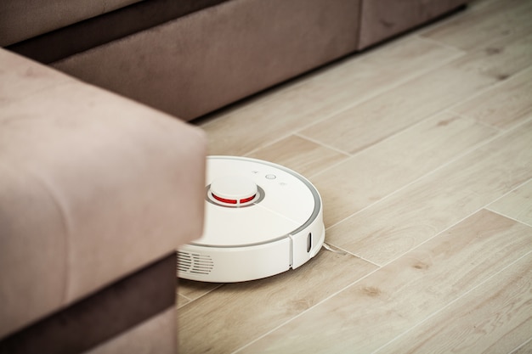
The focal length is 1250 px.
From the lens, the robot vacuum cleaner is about 6.5 feet away.
